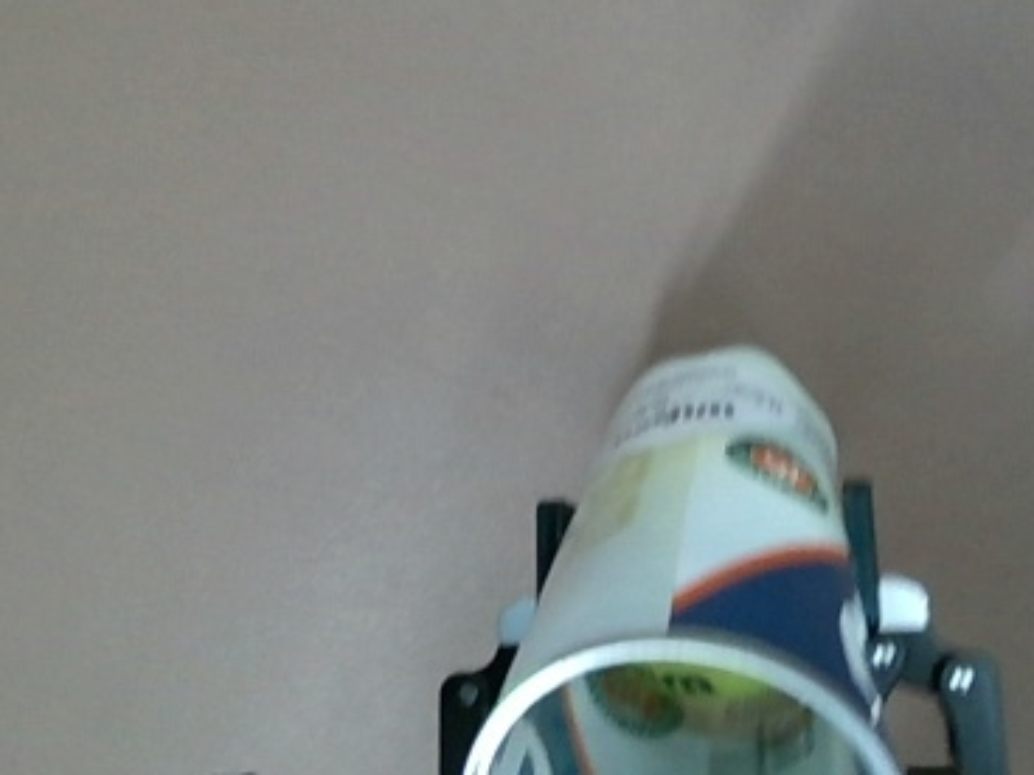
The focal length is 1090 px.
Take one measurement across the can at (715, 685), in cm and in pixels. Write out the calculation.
Actual size ≈ 6.8 cm
Opposite edges: (481, 731), (867, 656)
Apparent size = √((867 - 481)² + (731 - 656)²) = 393 px
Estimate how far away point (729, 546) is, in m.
0.20
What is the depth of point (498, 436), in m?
0.39
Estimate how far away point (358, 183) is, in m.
0.36
